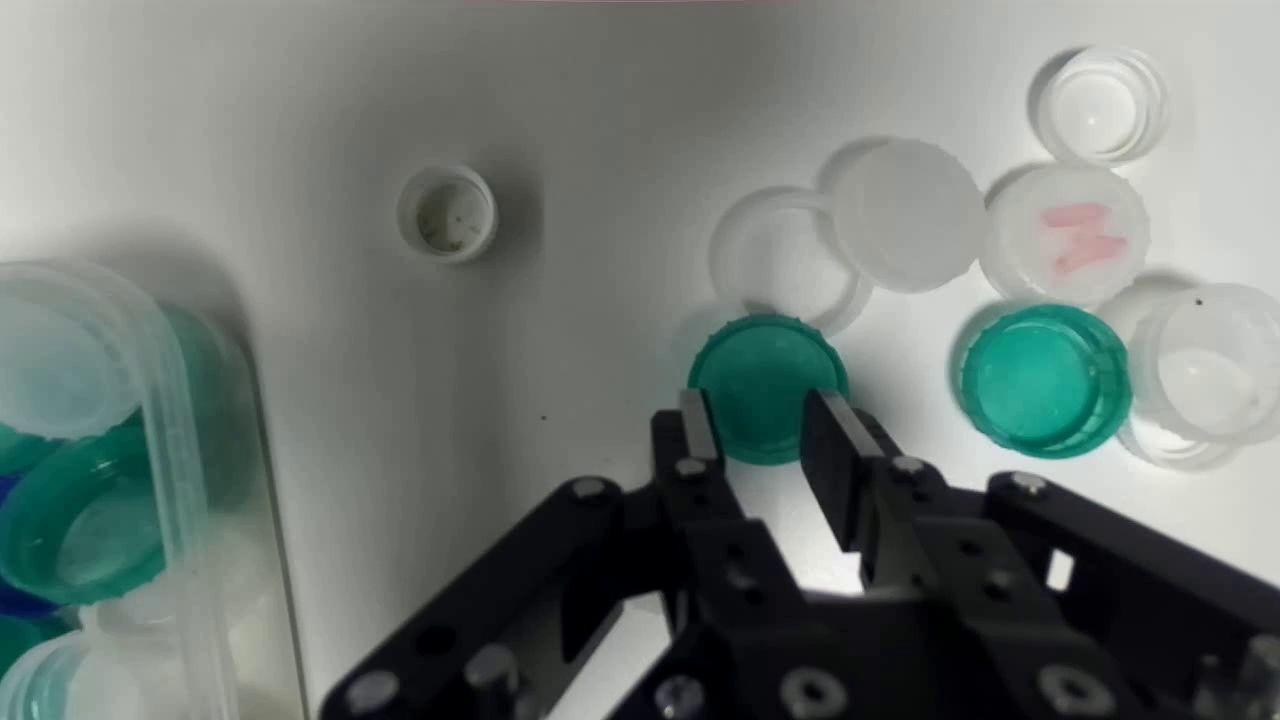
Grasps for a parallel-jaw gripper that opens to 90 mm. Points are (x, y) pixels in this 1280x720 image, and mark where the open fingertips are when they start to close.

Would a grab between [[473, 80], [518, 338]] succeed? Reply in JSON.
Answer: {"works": false, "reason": "slips"}

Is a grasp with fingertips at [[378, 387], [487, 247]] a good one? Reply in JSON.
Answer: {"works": false, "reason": "finger_hits_object"}

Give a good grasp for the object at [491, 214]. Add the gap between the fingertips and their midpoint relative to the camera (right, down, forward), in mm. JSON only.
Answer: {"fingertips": [[396, 286], [502, 145]], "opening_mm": 50, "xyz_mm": [-51, -40, 194]}

